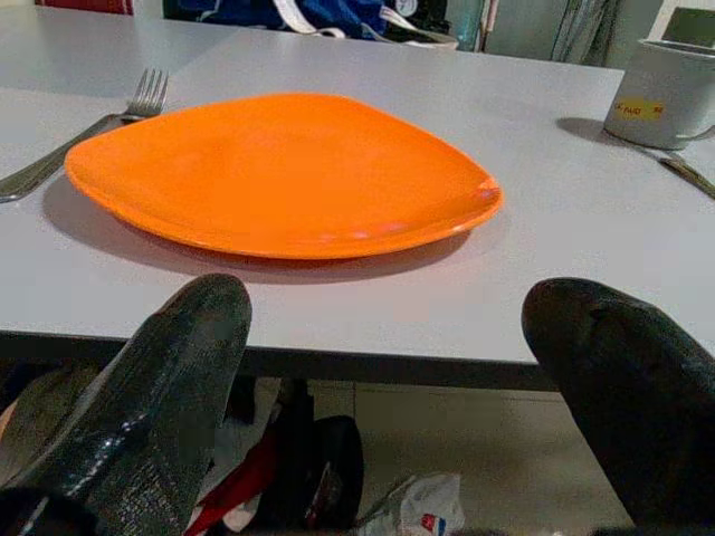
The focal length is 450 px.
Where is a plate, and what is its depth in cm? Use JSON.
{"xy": [285, 168], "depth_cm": 28.5}
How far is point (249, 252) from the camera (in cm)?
18.7
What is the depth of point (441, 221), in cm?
22.7
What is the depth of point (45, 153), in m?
0.271
